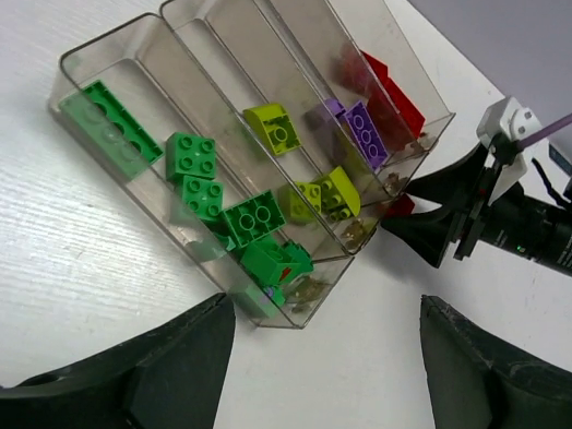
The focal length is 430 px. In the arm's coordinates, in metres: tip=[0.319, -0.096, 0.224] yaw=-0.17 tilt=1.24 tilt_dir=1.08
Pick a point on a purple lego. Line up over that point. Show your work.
Purple lego: at (357, 118)
Spot straight below the gripper: (134, 329)
Error right in the picture ≈ 0.166 m
Error up in the picture ≈ 0.206 m
Picture right, in the arm's axes = (cos(yaw), sin(yaw)) = (cos(-0.17), sin(-0.17)) = (0.986, -0.169)
Picture up, in the arm's axes = (-sin(yaw), cos(yaw)) = (0.169, 0.986)
Move = error right · picture right + error up · picture up = 0.166 · (0.986, -0.169) + 0.206 · (0.169, 0.986) = (0.198, 0.175) m
Target = tip + move = (0.319, -0.096) + (0.198, 0.175) = (0.517, 0.079) m
Distance to move = √(0.198² + 0.175²) = 0.264 m
Already lined up (within 0.02 m)? 0.264 ≥ 0.02, so no
